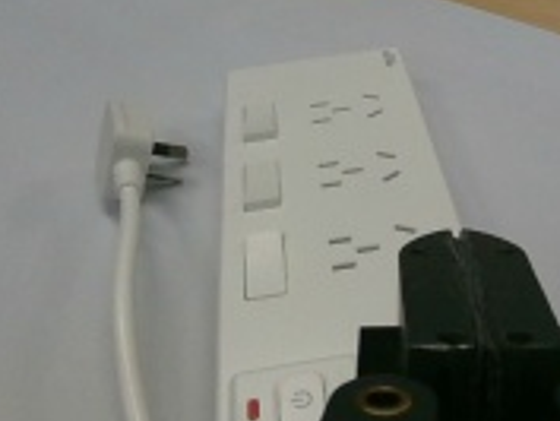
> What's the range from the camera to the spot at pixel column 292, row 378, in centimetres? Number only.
19.8
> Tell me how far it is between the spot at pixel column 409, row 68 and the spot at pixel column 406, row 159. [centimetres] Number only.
11.5
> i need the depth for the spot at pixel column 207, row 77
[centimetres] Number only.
39.1
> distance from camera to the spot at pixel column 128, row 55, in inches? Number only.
16.8
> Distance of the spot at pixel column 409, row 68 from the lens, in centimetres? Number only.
36.5
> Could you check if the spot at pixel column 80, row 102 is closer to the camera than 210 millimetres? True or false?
false
